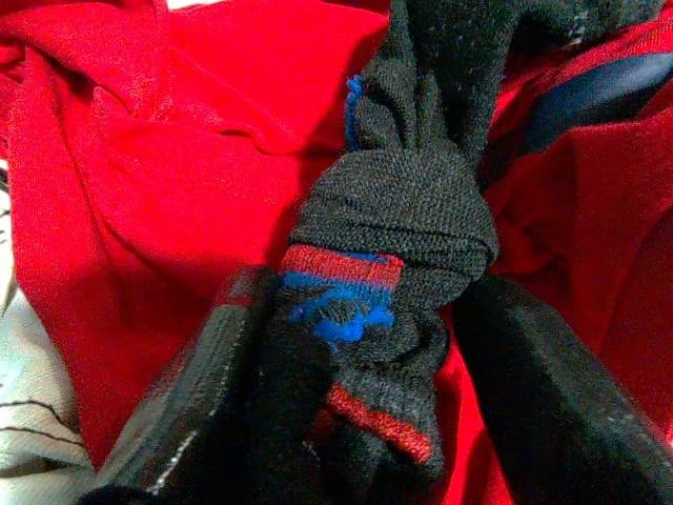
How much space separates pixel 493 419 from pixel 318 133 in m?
0.107

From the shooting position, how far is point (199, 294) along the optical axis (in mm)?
120

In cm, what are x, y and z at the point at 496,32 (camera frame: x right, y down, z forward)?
(3.5, -4.7, 9.4)

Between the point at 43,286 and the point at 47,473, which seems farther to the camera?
the point at 43,286

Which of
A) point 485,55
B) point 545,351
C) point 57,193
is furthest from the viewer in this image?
point 57,193

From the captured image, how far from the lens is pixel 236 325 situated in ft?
0.230

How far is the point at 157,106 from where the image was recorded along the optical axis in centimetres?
14.9

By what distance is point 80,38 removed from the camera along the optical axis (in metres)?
0.154

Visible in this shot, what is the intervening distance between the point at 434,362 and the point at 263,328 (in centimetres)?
3.1

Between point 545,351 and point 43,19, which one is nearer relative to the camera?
point 545,351

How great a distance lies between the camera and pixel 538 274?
0.341 ft

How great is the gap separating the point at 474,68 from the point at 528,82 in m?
0.029

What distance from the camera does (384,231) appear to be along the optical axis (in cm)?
8.4

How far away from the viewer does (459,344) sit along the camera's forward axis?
0.316 ft

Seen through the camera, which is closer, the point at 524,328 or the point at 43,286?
the point at 524,328

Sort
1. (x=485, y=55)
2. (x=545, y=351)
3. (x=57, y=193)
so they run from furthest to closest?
(x=57, y=193) > (x=485, y=55) > (x=545, y=351)

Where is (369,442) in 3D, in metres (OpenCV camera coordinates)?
(0.005, 0.029, 0.062)

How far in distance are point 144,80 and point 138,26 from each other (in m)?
0.027

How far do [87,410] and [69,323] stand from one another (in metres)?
0.029

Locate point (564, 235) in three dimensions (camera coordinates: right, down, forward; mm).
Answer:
(52, -3, 97)

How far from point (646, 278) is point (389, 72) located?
6.7 cm

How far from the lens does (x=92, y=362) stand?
0.101 meters

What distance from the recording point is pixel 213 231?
0.422 ft
